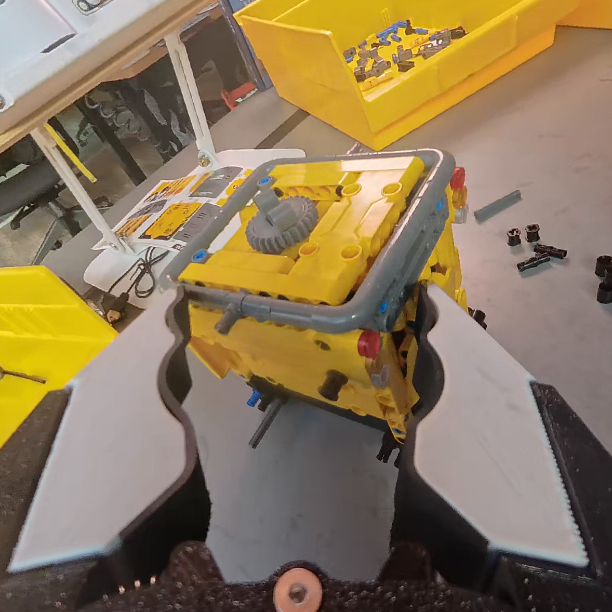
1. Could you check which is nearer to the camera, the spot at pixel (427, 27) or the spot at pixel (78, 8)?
spot at pixel (78, 8)
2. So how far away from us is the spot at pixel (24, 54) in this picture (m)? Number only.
0.272
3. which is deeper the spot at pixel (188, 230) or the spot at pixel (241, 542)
spot at pixel (188, 230)
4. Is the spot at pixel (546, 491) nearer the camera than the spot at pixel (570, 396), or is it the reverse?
spot at pixel (546, 491)
